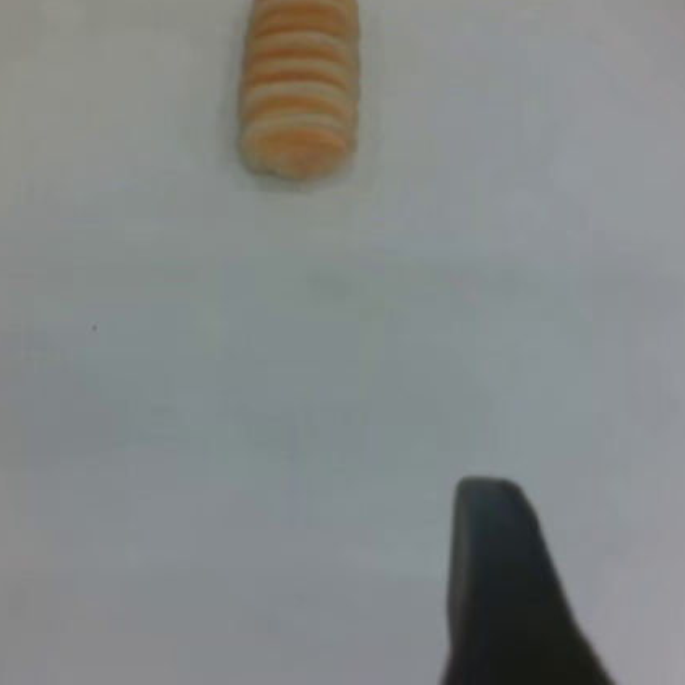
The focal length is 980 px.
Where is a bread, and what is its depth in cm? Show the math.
Position in the image: (301, 77)
Opposite edges: (243, 65), (358, 73)
Apparent size = √((358 − 243)² + (73 − 65)²) = 115 px
True size ≈ 6.2 cm
Distance = focal length × true size ÷ apparent size = 980 × 6.2 ÷ 115 = 52.8 cm
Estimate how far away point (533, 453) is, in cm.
45.2
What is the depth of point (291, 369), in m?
0.467
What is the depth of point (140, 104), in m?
0.546
